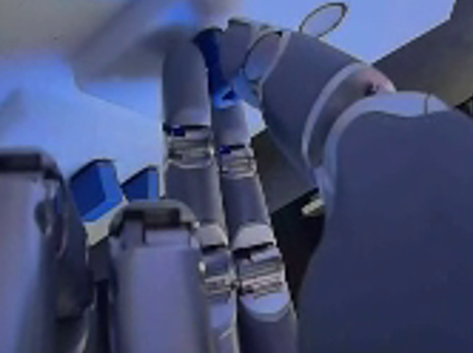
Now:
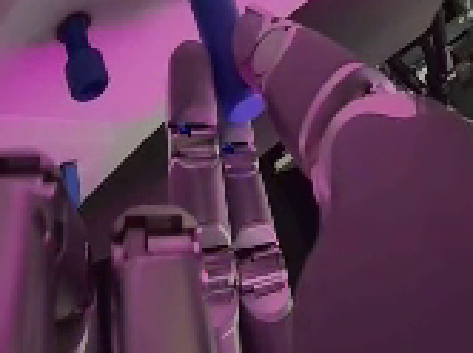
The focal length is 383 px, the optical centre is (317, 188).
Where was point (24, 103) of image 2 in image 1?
[134, 101]
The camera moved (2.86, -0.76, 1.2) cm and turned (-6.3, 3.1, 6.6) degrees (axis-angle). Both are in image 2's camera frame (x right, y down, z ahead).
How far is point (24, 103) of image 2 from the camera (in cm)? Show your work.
In image 1: (134, 101)
Lens distortion: too large to triangulate
Depth by eye ≈ 11.8 cm
